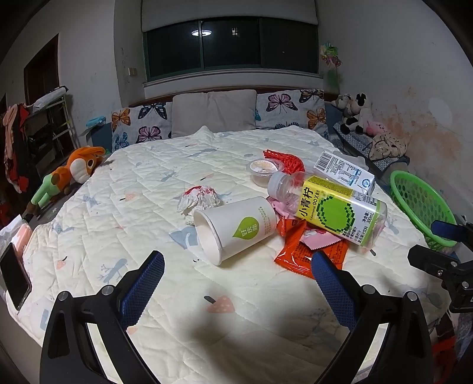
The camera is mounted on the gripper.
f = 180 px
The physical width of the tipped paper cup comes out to 0.05m.
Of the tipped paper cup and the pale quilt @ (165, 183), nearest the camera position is the tipped paper cup.
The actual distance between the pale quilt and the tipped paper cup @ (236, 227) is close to 0.24m.
